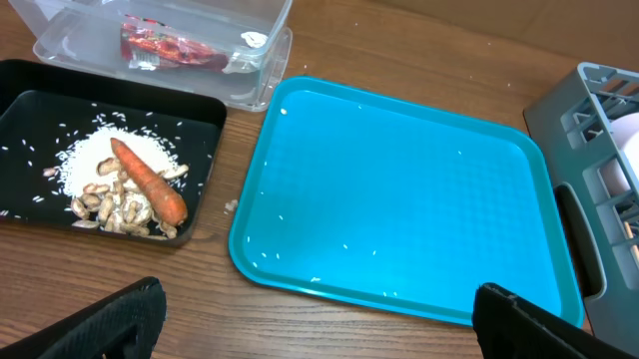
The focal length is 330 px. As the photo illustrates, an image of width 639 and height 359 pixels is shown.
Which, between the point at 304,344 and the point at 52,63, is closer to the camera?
the point at 304,344

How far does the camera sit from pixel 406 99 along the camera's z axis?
0.515m

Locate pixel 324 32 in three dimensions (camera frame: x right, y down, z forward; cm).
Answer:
(0.7, -25.7, 56.0)

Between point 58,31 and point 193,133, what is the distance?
0.229 meters

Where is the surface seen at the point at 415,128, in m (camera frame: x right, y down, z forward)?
(0.142, -0.078, 0.483)

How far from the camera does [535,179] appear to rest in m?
0.473

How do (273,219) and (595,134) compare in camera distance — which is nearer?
(273,219)

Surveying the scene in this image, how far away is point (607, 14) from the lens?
0.590 meters

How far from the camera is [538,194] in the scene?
461mm

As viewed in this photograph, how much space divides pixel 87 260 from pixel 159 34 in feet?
0.915

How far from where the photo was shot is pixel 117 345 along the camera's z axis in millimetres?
77

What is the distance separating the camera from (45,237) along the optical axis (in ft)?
1.050

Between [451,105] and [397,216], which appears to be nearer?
[397,216]

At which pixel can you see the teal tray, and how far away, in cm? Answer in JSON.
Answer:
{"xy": [400, 189], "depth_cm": 42.3}

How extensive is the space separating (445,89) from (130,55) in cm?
47.8

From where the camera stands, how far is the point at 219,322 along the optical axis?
31.2 cm

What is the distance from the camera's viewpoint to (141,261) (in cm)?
32.6

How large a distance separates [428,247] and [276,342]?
204mm
